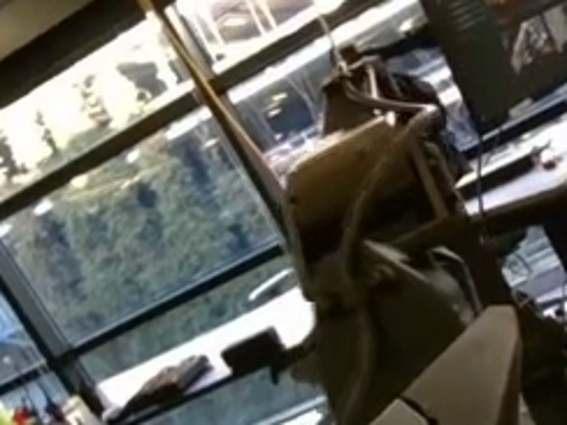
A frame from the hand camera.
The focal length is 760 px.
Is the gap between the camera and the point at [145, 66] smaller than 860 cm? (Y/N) Y.
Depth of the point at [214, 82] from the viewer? 373 cm.
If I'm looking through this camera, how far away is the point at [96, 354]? 428 cm.
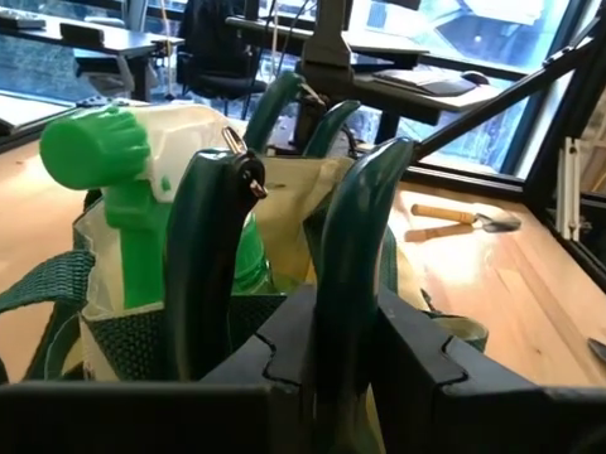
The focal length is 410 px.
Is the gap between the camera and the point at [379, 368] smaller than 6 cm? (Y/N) N.
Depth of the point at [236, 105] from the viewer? 293 cm.
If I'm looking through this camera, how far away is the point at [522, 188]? 65 cm.
